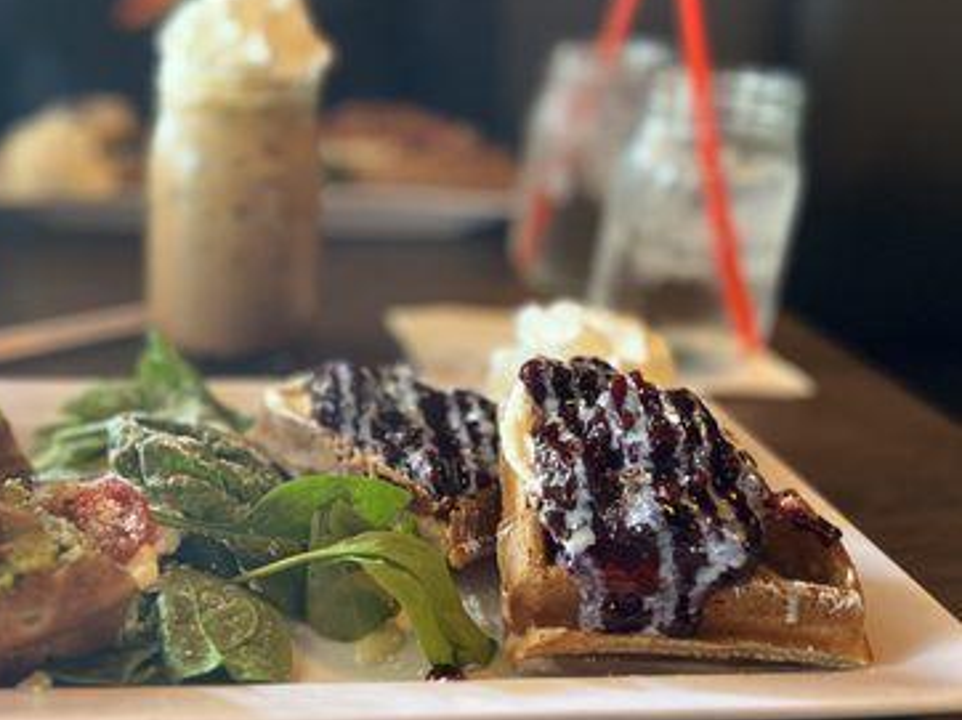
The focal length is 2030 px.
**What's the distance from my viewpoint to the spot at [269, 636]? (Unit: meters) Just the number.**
0.500

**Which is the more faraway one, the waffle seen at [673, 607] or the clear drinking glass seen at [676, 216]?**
clear drinking glass

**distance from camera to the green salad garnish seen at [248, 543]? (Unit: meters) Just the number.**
0.534

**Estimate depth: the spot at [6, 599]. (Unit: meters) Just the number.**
0.475

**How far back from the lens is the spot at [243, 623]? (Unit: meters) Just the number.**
0.500

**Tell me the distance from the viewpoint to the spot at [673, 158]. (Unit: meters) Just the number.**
0.811

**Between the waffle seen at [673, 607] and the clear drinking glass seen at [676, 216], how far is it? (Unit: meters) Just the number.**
0.342

